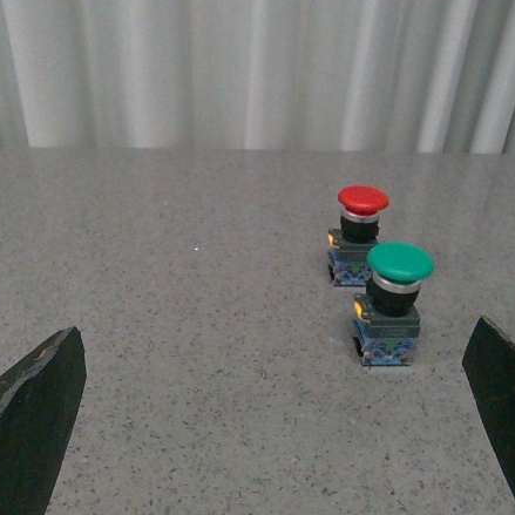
Would the gripper still be short of the red-capped switch located at (360, 235) after advancing 60 centimeters in the direction it points?
(1) Yes
(2) No
(2)

Which way, and how far, should the hand shift sideways to be centered on the red-capped switch located at (360, 235)?
(1) 9.5 centimeters to the right
(2) 9.5 centimeters to the left
(1)

